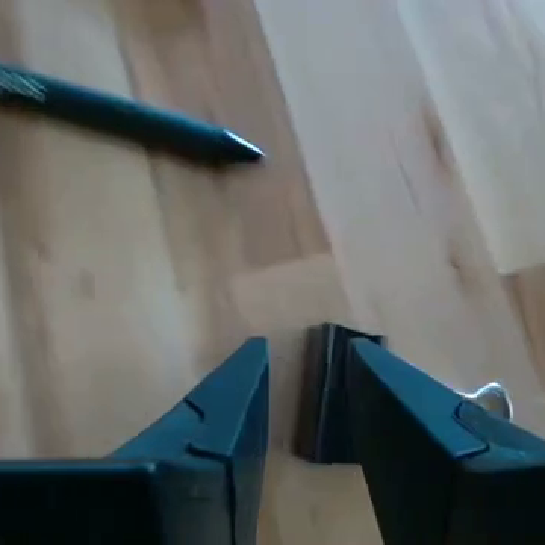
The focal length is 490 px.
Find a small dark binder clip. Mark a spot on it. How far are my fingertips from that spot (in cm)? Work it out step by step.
Where the fingertips would meet: pixel (316, 356), depth: about 10.9 cm
Small dark binder clip: pixel (323, 397), depth: about 12.7 cm
Forward = object depth - fingertip depth = 12.7 - 10.9 = 1.8 cm
Right of the fingertips: about 0.4 cm
Down from the fingertips: about 1.4 cm
Total distance = sqrt(forward^2 + right^2 + down^2) = sqrt(1.8^2 + 0.4^2 + 1.4^2) = 2.3 cm
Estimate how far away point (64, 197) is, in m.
0.136
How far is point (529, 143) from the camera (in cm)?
14.9
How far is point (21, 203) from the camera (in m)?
0.135
